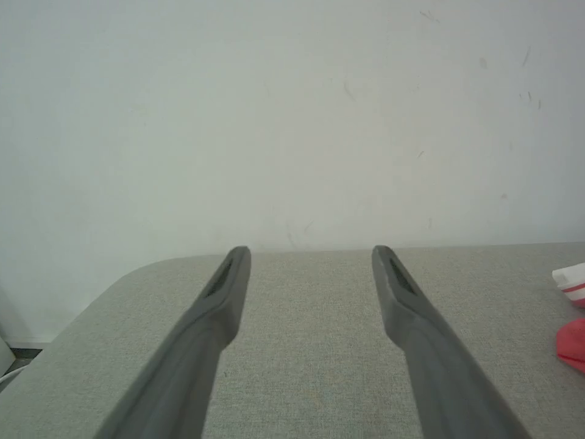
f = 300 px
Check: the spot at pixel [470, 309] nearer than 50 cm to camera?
Yes
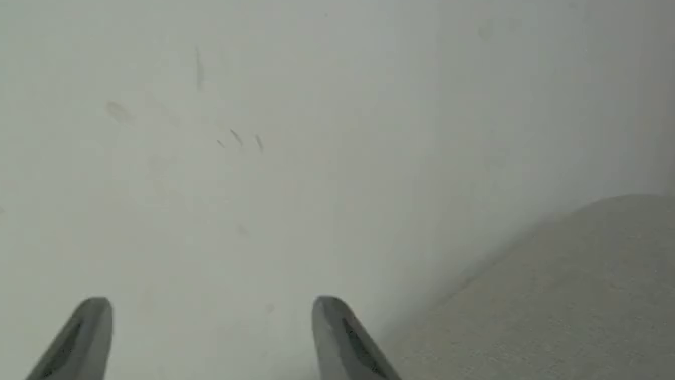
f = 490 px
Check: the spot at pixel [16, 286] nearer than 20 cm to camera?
No
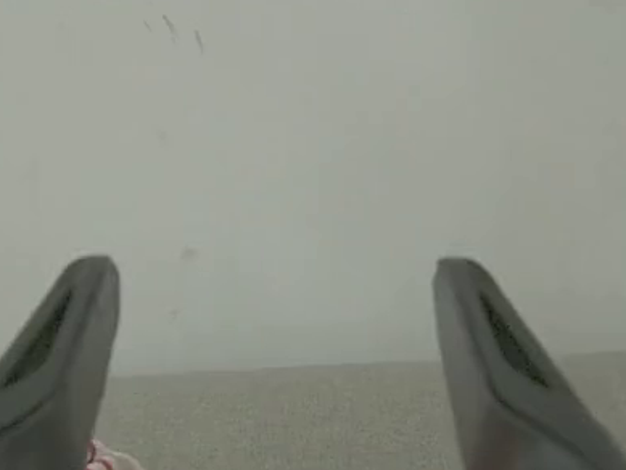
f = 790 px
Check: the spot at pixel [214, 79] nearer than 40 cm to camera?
No
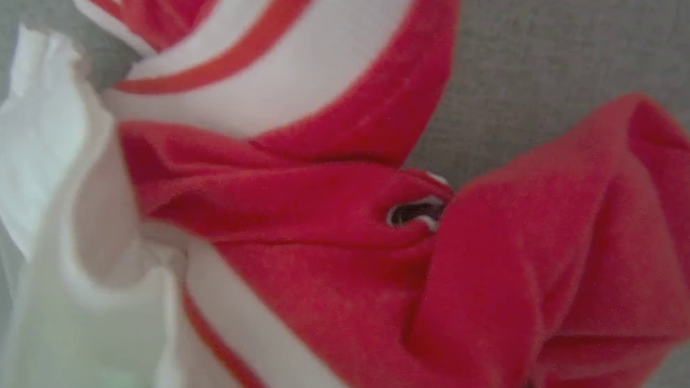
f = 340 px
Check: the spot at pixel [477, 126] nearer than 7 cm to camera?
No
